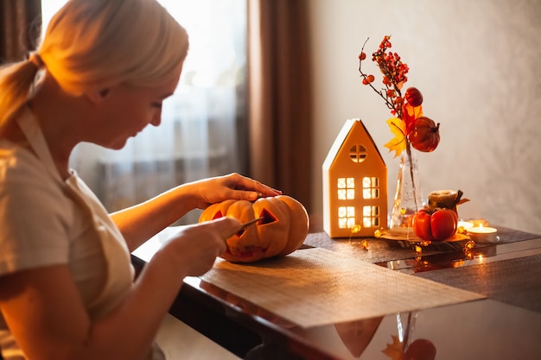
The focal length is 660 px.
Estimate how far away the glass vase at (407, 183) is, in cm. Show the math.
Opposite edges: (409, 140), (393, 232)
True size ≈ 21.9 cm
Size in the image = sqrt((409 - 393)^2 + (232 - 140)^2) = 93 px
Depth = focal length * true size / size in the image = 660 * 21.9 / 93 = 155.4 cm
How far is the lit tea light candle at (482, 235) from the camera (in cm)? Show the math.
Opposite edges: (467, 233), (497, 230)
True size ≈ 6.7 cm
Size in the image = sqrt((497 - 467)^2 + (233 - 230)^2) = 30 px
Depth = focal length * true size / size in the image = 660 * 6.7 / 30 = 147.4 cm
